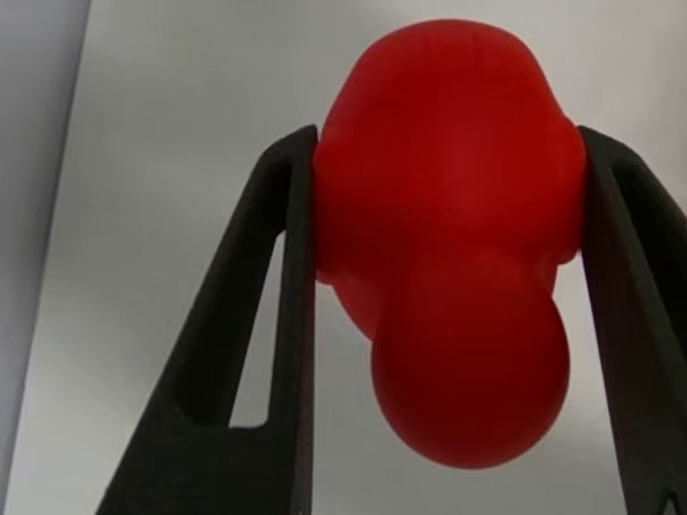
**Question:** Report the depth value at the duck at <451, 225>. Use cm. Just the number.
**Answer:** 10.0

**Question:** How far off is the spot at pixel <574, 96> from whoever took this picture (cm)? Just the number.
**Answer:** 21.3

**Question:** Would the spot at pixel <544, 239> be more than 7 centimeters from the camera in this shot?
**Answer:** yep

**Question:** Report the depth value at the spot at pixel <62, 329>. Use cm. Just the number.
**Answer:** 32.8

